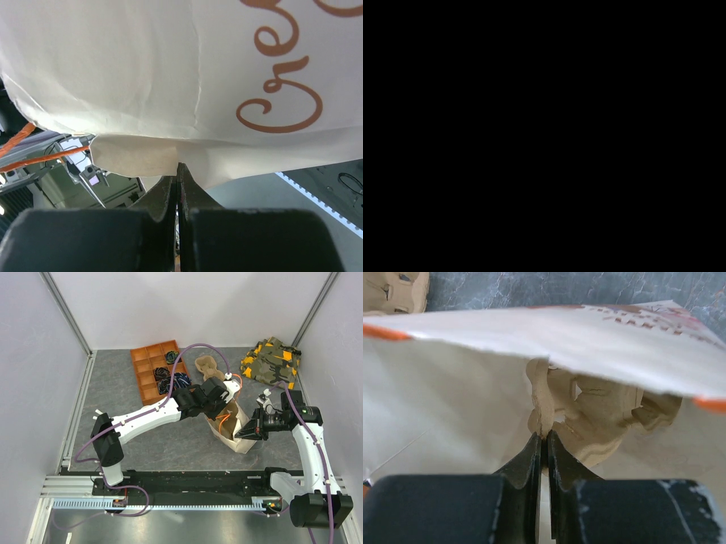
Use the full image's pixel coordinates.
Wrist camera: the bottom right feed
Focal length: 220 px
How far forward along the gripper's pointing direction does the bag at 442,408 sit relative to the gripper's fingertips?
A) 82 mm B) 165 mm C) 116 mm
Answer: C
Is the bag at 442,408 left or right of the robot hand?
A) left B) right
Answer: A
